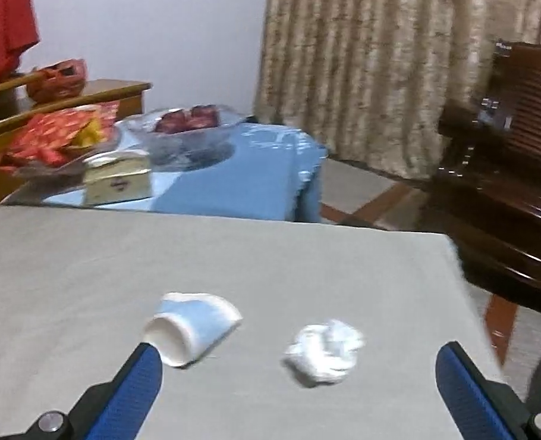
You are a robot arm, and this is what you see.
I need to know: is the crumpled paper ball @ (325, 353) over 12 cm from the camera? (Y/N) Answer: Y
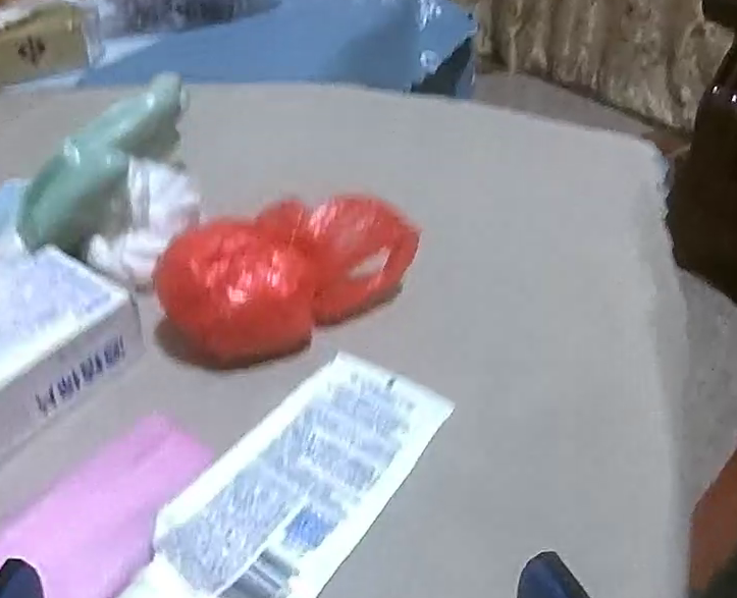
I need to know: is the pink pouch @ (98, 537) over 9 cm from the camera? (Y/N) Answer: Y
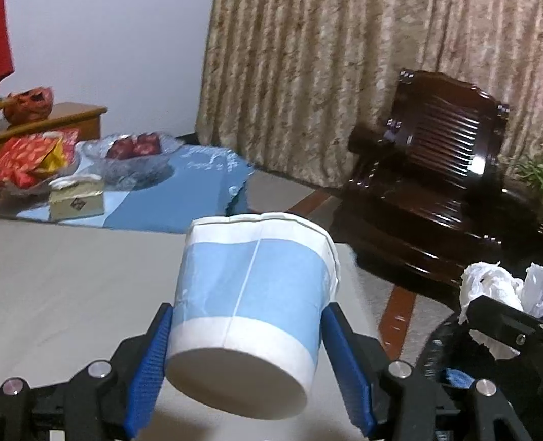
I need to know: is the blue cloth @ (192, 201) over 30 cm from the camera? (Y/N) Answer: Y
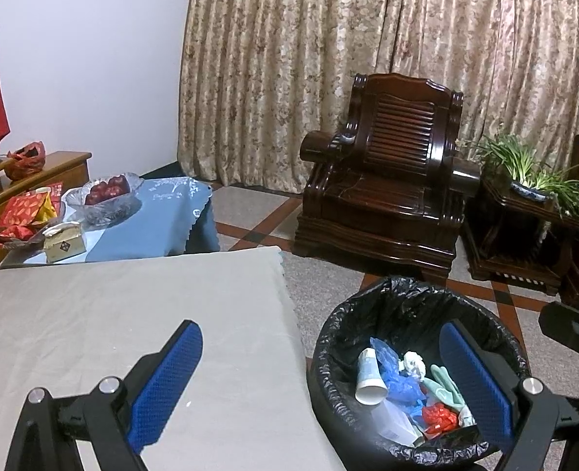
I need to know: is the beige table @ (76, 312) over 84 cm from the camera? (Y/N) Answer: N
